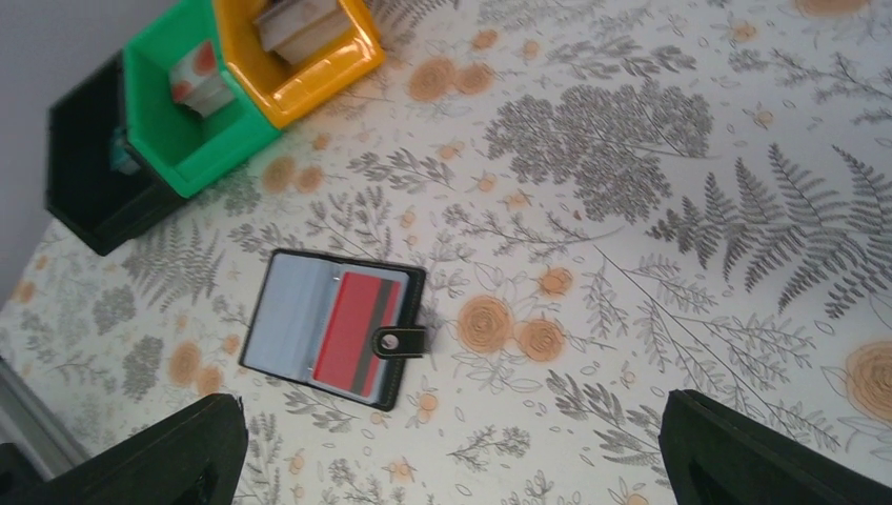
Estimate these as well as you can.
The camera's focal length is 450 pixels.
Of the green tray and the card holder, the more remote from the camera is the green tray.
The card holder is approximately 4.0 inches in width.
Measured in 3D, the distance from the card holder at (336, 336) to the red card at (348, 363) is 1.0 inches.
